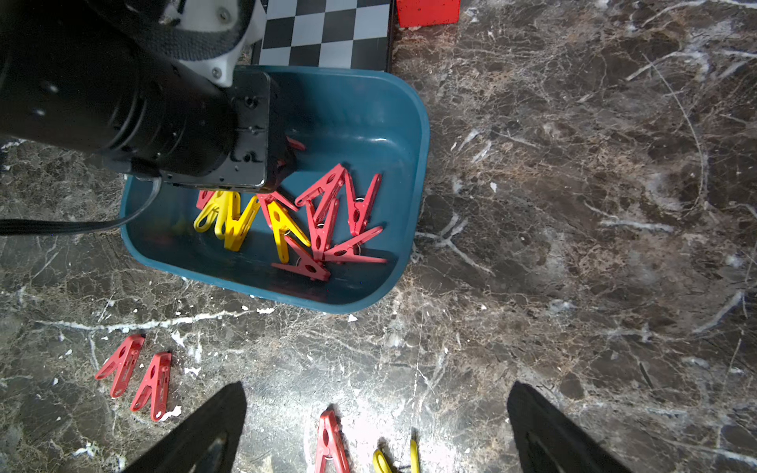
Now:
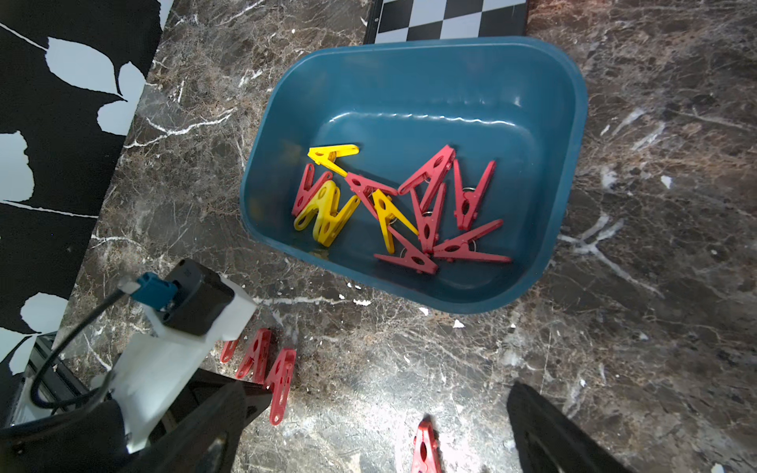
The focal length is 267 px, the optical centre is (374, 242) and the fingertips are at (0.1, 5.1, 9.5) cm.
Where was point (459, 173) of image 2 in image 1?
[350, 187]
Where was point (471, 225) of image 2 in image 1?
[361, 231]
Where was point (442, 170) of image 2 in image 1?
[334, 186]
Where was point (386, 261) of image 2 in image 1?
[282, 270]
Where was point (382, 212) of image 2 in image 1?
[277, 224]
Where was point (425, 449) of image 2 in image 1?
[327, 435]
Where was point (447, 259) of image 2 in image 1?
[337, 262]
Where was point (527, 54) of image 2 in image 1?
[387, 87]
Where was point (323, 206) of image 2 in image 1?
[223, 209]
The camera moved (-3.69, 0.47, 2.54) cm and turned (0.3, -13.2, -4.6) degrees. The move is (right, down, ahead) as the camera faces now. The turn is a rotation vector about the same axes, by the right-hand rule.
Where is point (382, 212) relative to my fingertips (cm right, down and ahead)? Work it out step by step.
Same point in image 1: (277, 224)
Lens distortion: small
With the camera's turn undone = (277, 224) rotated by (-0.3, 13.2, 4.6) degrees = (344, 221)
Parallax in x = 344 - 382 = -38 px
Pixels from centre = 344 - 374 = -30 px
Depth = (focal length · move right - pixels from centre · move ahead) / parallax = (267 · (-3.69) - (-30) · 2.54) / (-38) = (-985.23 - (-76.2)) / (-38) = -909.03 / (-38) = 23.9 cm
Right of the camera = (x - centre x) · depth / focal length = (382 - 374) · 23.9 / 267 = 0.7 cm
Down from the camera = (y - centre y) · depth / focal length = (212 - 242) · 23.9 / 267 = -2.7 cm
Offset = (right, down, depth) - fingertips = (0.7, -2.7, 23.9) - (0.1, 5.1, 9.5) = (0.6, -7.8, 14.4) cm
Between the fingers? no
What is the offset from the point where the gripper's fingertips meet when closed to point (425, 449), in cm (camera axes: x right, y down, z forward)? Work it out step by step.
Same point in image 1: (327, 435)
Lens distortion: small
With the camera's turn undone = (327, 435) rotated by (-0.3, 13.2, 4.6) degrees = (374, 431)
Parallax in x = 374 - 425 = -51 px
Pixels from centre = 374 - 374 = 0 px
Depth = (focal length · move right - pixels from centre · move ahead) / parallax = (267 · (-3.69) - 0 · 2.54) / (-51) = (-985.23 - 0) / (-51) = -985.23 / (-51) = 19.3 cm
Right of the camera ≈ 3.7 cm
Down from the camera ≈ 14.0 cm
Offset = (right, down, depth) - fingertips = (3.7, 14.0, 19.3) - (0.1, 5.1, 9.5) = (3.6, 8.9, 9.8) cm
Between the fingers? no
